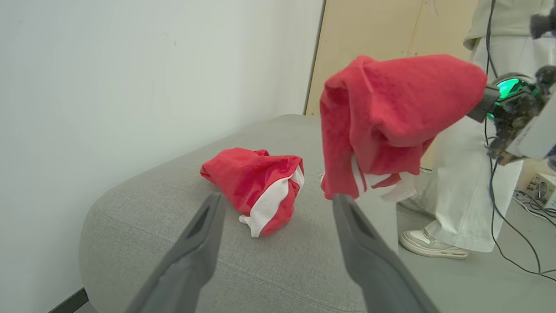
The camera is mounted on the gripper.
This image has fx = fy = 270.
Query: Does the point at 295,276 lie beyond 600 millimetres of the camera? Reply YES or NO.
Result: NO
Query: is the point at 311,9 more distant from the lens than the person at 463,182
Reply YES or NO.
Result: YES
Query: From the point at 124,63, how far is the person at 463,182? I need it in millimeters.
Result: The actual distance between the point at 124,63 and the person at 463,182 is close to 984 millimetres.
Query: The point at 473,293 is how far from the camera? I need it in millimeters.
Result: The camera sees the point at 473,293 at a depth of 807 millimetres.
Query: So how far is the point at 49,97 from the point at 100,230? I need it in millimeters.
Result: A string stretched from the point at 49,97 to the point at 100,230 would measure 241 millimetres.
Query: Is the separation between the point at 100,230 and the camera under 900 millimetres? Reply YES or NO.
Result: YES
